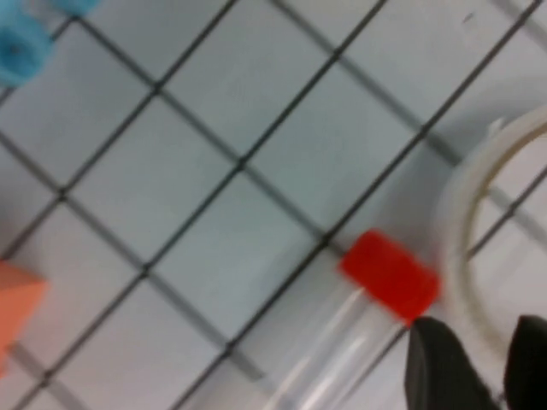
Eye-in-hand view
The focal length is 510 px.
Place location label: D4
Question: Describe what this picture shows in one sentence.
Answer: A blurry close-up of a pale surface with a grid of dark lines shows a whitish tube-like object with a red end, a white ring, parts of blue and orange objects at the left, and black gripper tips at the bottom right.

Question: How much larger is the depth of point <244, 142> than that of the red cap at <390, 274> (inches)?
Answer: 1.1 inches.

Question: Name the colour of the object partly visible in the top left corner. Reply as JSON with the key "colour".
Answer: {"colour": "blue"}

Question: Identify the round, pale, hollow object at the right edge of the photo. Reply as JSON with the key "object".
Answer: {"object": "white ring"}

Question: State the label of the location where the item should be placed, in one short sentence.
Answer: The item should go at D4.

